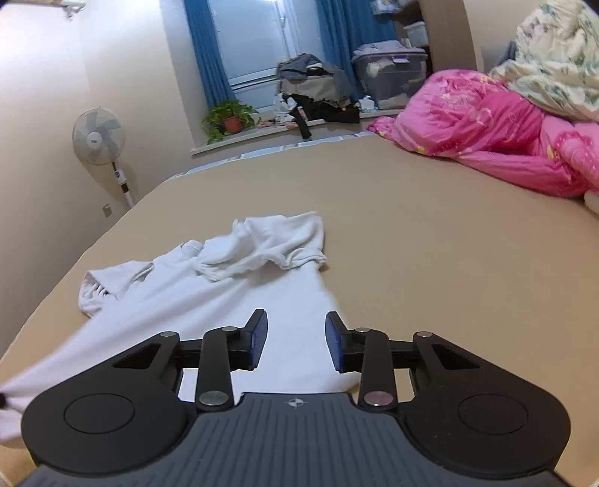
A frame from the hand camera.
[request] What depth would a depth sensor at the camera report for the point at (316, 136)? Measure in meters.
[reply] 1.82
[request] For this image, determine the depth of the glossy pink quilt @ (487, 135). Measure in meters.
[reply] 0.68
[request] I'd like the distance from the camera to the point at (108, 89). Measure in meters.
[reply] 1.56
[request] The point at (338, 154) vs the point at (385, 282): is the first one nearer the camera?
[reply] no
[request] What distance is the point at (355, 76) from the camera at? Measure in meters.
[reply] 2.06
